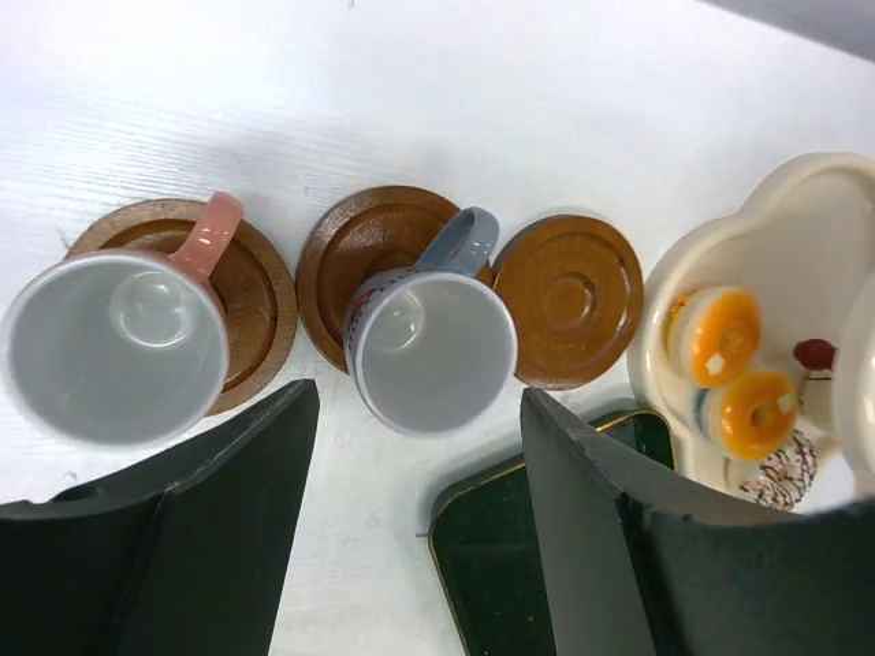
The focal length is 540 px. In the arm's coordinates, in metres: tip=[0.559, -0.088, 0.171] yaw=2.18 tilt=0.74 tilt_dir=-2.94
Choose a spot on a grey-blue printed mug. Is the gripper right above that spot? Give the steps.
Grey-blue printed mug: pixel (429, 335)
Where the gripper would land: (361, 337)
Error right in the picture ≈ 0.047 m
Error up in the picture ≈ -0.013 m
Picture right, in the arm's axes = (cos(yaw), sin(yaw)) = (cos(2.18), sin(2.18)) = (-0.572, 0.820)
Picture up, in the arm's axes = (-sin(yaw), cos(yaw)) = (-0.820, -0.572)
Move = error right * picture right + error up * picture up = 0.047 * (-0.572, 0.820) + (-0.013) * (-0.820, -0.572) = (-0.016, 0.046) m
Target = tip + move = (0.559, -0.088) + (-0.016, 0.046) = (0.543, -0.042) m
Distance to move = sqrt((-0.016)^2 + 0.046^2) = 0.049 m
Lined up (within 0.02 m)? 0.049 >= 0.02, so no
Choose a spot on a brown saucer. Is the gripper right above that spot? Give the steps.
Brown saucer: pixel (378, 228)
Where the gripper would land: (361, 337)
Error right in the picture ≈ 0.023 m
Error up in the picture ≈ 0.042 m
Picture right, in the arm's axes = (cos(yaw), sin(yaw)) = (cos(2.18), sin(2.18)) = (-0.572, 0.820)
Picture up, in the arm's axes = (-sin(yaw), cos(yaw)) = (-0.820, -0.572)
Move = error right * picture right + error up * picture up = 0.023 * (-0.572, 0.820) + 0.042 * (-0.820, -0.572) = (-0.048, -0.005) m
Target = tip + move = (0.559, -0.088) + (-0.048, -0.005) = (0.511, -0.093) m
Distance to move = sqrt((-0.048)^2 + (-0.005)^2) = 0.048 m
Lined up (within 0.02 m)? 0.048 >= 0.02, so no
